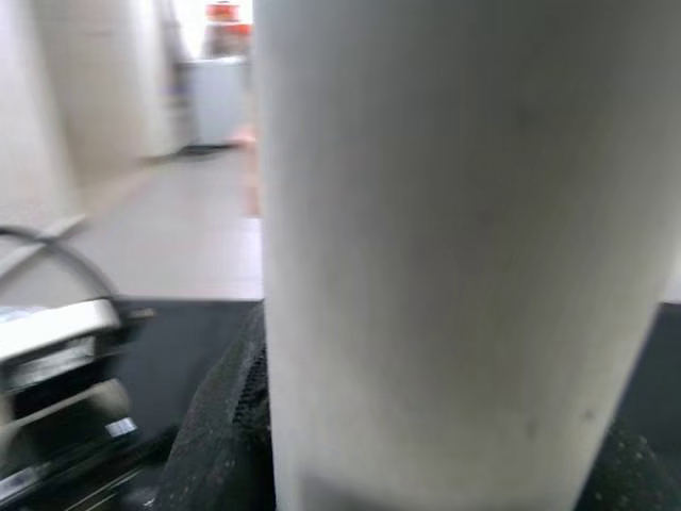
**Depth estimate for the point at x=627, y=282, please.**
52 mm

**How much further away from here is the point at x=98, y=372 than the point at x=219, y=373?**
127 mm

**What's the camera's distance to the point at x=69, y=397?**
197 mm

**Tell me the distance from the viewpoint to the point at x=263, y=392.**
66 mm

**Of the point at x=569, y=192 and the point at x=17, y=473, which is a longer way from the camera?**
the point at x=17, y=473

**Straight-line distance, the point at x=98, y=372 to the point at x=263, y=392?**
167 mm

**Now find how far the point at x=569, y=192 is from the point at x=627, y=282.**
15 mm

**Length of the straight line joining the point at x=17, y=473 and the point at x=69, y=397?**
37 mm

